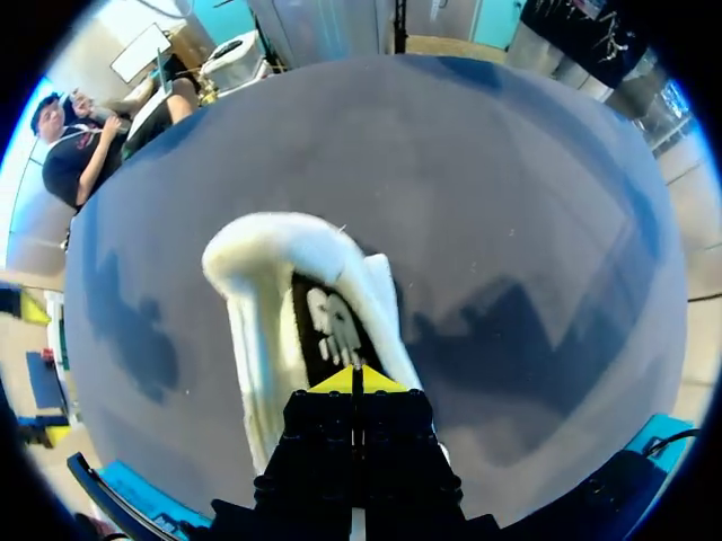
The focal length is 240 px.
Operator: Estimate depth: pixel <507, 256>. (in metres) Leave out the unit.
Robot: 0.174
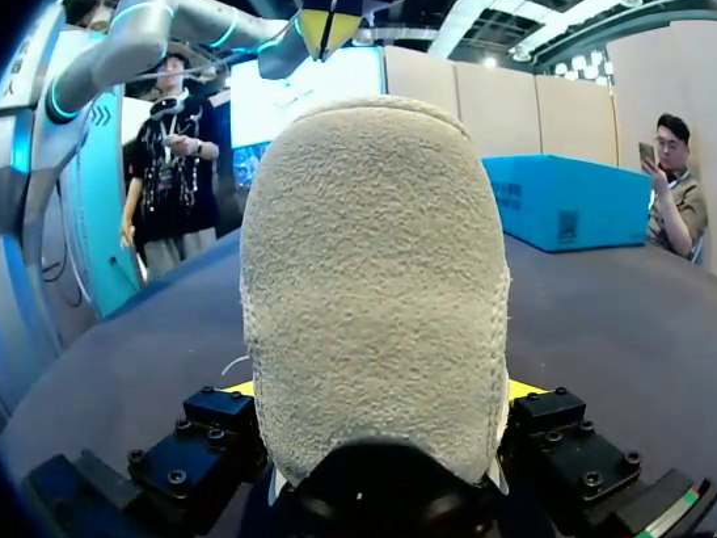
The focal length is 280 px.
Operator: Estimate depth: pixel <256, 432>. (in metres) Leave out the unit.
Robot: 0.078
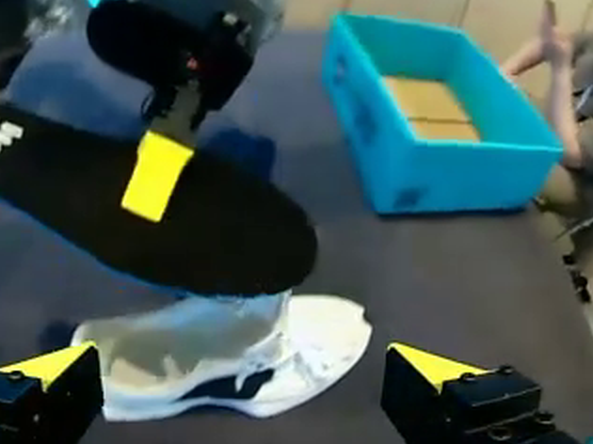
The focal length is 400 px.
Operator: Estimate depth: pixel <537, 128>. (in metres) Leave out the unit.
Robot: 0.555
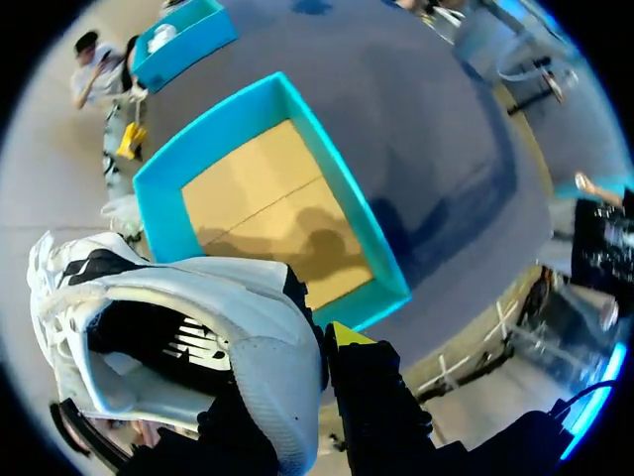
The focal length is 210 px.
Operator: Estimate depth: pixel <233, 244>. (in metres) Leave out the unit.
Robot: 0.379
